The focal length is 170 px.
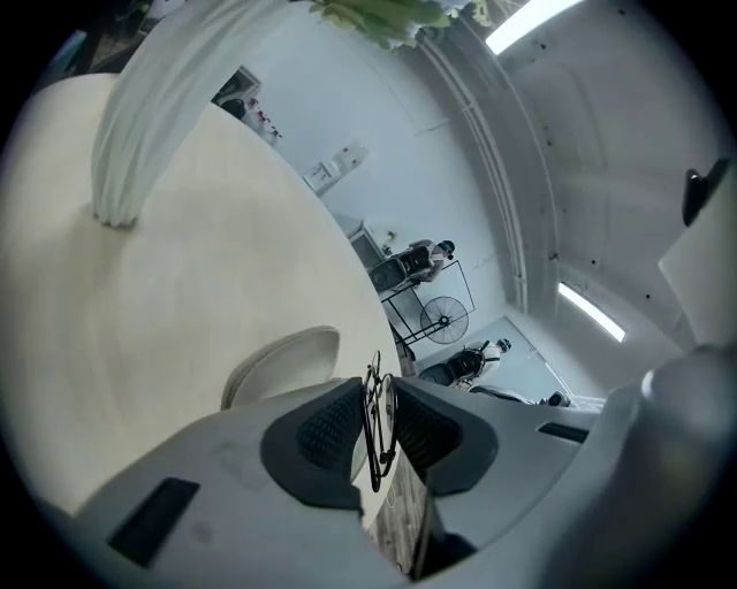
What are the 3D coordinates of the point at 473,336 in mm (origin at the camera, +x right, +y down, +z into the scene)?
(2247, 943, 3448)

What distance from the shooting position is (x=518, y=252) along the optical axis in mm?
2405

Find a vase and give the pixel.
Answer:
(143, 127)

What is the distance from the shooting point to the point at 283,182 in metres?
0.452

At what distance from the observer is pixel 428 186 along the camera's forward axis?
2.318m

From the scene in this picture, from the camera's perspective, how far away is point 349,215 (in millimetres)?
2482

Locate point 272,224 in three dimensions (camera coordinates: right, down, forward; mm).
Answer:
(-194, -135, 300)

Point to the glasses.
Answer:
(377,425)

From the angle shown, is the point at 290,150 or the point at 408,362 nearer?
the point at 290,150

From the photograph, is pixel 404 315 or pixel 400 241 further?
pixel 404 315

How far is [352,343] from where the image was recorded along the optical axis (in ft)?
1.160

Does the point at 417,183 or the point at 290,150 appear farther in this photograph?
the point at 417,183

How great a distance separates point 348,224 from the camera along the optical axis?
100.49 inches

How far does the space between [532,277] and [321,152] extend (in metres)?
4.434

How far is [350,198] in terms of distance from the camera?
92.36 inches

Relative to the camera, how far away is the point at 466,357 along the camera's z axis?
1.893m

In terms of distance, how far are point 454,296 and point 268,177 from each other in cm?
319.9

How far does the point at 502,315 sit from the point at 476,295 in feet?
3.024

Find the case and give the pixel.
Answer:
(283, 358)

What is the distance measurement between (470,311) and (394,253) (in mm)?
1919
